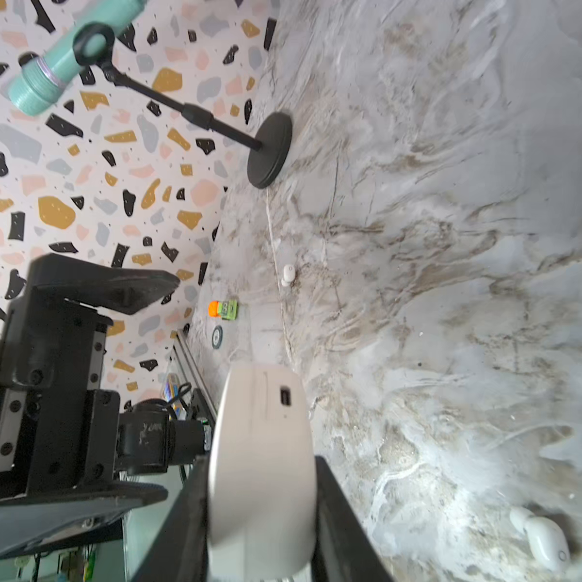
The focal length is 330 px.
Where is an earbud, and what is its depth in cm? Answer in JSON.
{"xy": [543, 532], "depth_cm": 16.6}
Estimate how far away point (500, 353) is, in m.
0.208
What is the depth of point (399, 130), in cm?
31.3
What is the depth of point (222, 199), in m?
0.753
